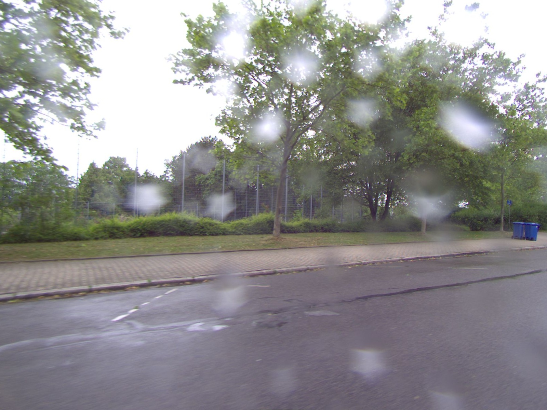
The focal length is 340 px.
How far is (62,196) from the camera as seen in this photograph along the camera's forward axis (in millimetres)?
13755

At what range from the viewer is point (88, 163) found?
50.3m

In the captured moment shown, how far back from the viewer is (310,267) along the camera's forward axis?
31.3 ft

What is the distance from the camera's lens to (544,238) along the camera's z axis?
20.0 m

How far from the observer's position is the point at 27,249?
378 inches

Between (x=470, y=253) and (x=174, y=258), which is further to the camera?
(x=470, y=253)

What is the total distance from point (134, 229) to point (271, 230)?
652cm

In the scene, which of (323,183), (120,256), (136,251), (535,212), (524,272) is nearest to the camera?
(524,272)

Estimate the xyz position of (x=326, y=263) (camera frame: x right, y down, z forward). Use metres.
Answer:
(1.58, 1.69, 9.94)

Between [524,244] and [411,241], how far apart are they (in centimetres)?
593

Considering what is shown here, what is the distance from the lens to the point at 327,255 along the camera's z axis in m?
11.3

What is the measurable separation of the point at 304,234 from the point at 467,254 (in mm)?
7124

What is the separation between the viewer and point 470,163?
24276 mm

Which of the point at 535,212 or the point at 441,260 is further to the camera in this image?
the point at 535,212

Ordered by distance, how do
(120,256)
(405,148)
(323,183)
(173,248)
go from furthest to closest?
1. (323,183)
2. (405,148)
3. (173,248)
4. (120,256)

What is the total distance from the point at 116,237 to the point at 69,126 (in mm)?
4425

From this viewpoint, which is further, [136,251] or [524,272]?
[136,251]

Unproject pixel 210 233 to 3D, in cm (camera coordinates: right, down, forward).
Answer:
(-284, 123, 1537)

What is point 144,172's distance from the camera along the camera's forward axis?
4460 centimetres

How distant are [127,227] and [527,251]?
1650cm

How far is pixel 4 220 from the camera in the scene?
12000mm

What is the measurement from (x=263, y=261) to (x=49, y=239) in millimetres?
7612

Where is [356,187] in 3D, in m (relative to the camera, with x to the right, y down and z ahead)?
(5.30, -1.05, 21.23)
